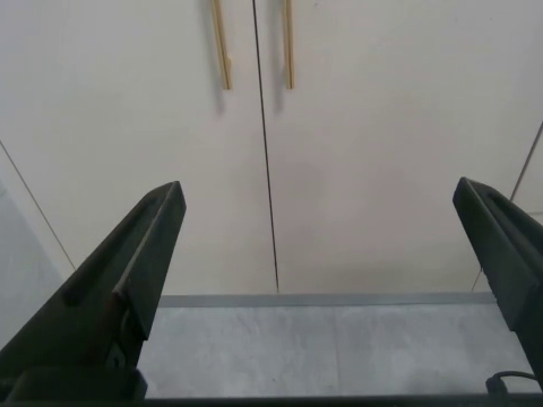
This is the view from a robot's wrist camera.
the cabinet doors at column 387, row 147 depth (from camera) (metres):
0.52
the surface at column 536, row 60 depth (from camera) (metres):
0.44
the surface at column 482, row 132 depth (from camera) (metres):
0.50
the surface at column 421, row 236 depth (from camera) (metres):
0.63
